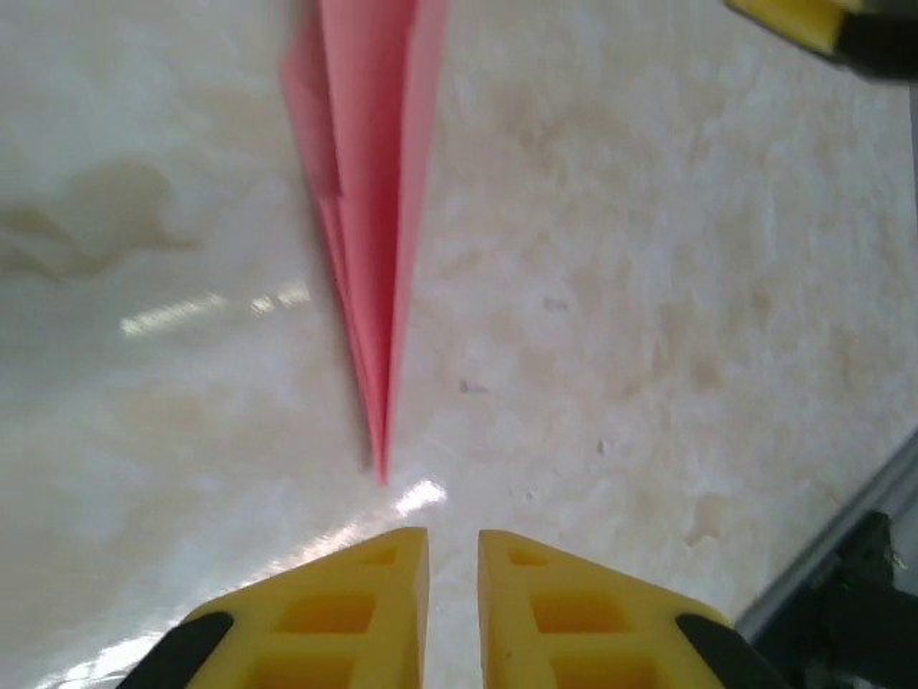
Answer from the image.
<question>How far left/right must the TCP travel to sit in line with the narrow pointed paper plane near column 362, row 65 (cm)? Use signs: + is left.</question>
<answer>3.0</answer>
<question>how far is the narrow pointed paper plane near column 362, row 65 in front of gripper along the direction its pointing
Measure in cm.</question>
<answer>13.6</answer>
